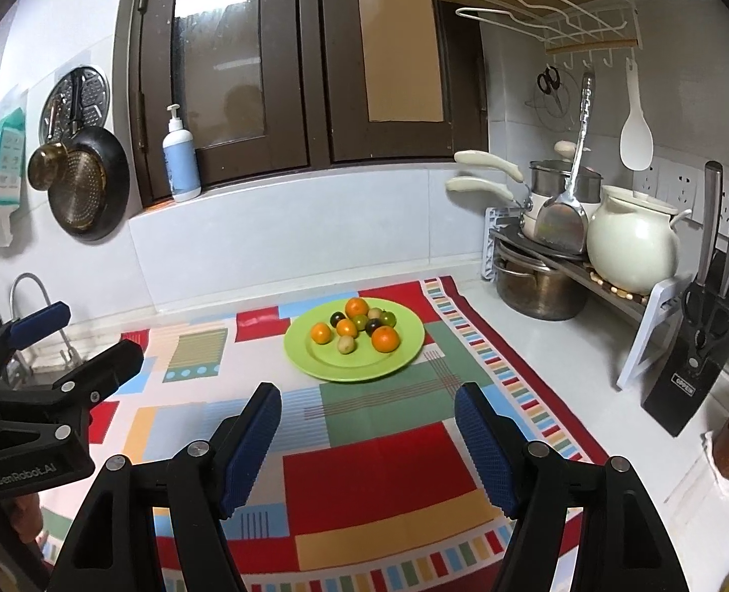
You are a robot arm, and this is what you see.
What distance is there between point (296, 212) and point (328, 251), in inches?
The straight-line distance between point (296, 212) and point (328, 251) is 3.8 inches.
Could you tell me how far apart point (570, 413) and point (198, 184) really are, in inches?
The segment joining point (570, 413) and point (198, 184) has a length of 27.2 inches.
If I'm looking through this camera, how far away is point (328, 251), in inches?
The photo places point (328, 251) at a depth of 22.6 inches.
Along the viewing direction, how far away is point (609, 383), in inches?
Measured from the camera, point (609, 383) is 13.2 inches away.
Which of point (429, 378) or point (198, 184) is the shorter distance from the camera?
Looking at point (429, 378) and point (198, 184), the camera sits closer to point (429, 378).
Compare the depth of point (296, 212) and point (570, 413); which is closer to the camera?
Point (296, 212) and point (570, 413) differ in depth, and the closer of them is point (570, 413).
